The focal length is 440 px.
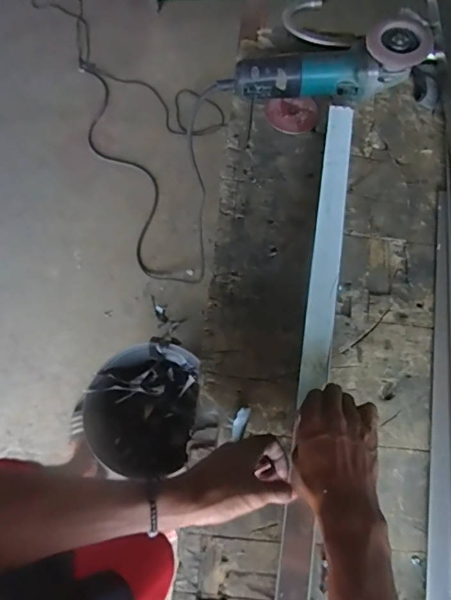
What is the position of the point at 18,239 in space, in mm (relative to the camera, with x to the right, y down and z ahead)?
(-751, -220, 1592)

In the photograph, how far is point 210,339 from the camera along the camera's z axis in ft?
1.96

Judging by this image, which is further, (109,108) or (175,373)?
(109,108)

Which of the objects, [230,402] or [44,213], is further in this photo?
[44,213]

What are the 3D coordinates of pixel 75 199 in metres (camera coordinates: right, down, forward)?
(-0.569, -0.379, 1.657)

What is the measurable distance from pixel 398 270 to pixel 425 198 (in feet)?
0.43

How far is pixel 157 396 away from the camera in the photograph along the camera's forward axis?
1137 mm

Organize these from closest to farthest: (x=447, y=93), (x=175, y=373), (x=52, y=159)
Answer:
(x=447, y=93) → (x=175, y=373) → (x=52, y=159)

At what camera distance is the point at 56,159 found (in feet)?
5.61

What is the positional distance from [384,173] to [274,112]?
0.664 ft

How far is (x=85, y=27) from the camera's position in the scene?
1946 mm

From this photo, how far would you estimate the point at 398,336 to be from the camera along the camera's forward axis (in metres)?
0.59

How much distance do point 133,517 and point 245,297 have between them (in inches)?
13.02

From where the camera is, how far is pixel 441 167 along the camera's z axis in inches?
26.74

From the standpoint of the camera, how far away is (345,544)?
0.37 metres

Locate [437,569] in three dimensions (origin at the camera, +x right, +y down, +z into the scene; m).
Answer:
(0.241, 0.308, 0.499)

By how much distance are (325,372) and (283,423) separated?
0.09 m

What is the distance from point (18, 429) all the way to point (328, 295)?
1186mm

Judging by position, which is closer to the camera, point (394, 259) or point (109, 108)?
point (394, 259)

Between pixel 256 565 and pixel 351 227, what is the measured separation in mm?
465

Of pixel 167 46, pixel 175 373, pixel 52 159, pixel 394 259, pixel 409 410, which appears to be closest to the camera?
pixel 409 410

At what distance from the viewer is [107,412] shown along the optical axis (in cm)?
106.4

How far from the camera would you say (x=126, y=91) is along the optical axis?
176.1 cm
